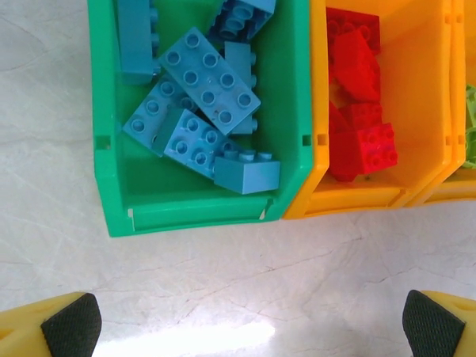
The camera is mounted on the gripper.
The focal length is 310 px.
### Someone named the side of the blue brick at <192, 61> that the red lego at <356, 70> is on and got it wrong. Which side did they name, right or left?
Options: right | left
left

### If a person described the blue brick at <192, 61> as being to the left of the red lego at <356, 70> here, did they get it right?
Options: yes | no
yes

